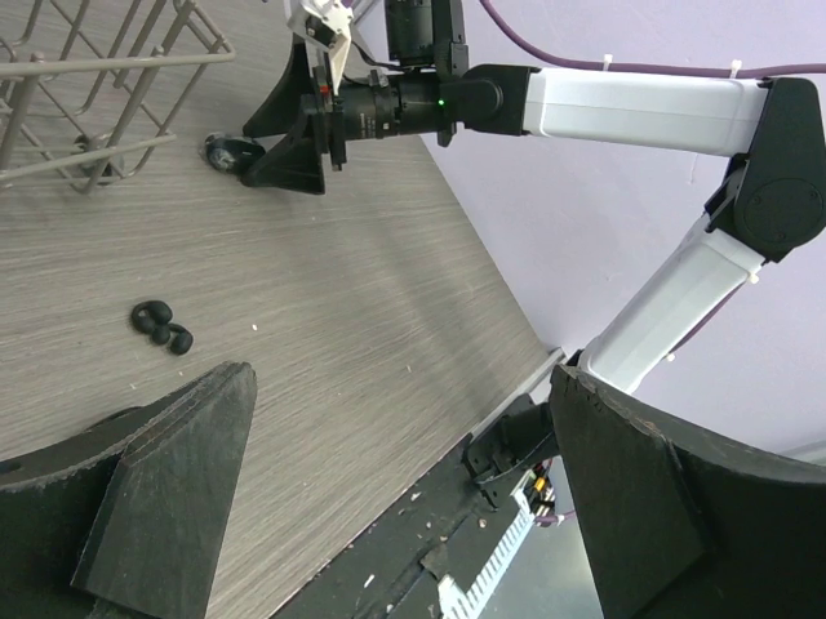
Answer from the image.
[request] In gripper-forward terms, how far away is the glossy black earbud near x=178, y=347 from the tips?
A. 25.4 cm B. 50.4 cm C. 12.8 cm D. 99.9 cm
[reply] C. 12.8 cm
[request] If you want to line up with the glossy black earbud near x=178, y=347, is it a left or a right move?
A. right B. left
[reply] B. left
